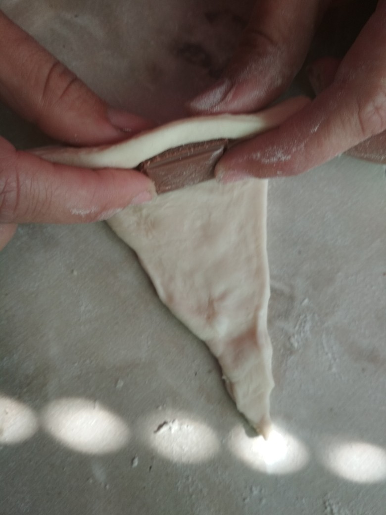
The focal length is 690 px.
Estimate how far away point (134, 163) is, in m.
0.247
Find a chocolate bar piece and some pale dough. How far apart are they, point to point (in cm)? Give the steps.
Chocolate bar piece: at (184, 165), depth ≈ 24.8 cm
Pale dough: at (206, 249), depth ≈ 26.9 cm
Difference in the image plane ≈ 3.1 cm
Depth difference = 26.9 - 24.8 = 2.1 cm
Distance = √(difference in the image plane² + depth difference²) = √(3.1² + 2.1²) = 3.7 cm
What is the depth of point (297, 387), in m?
0.276
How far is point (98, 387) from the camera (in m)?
0.272
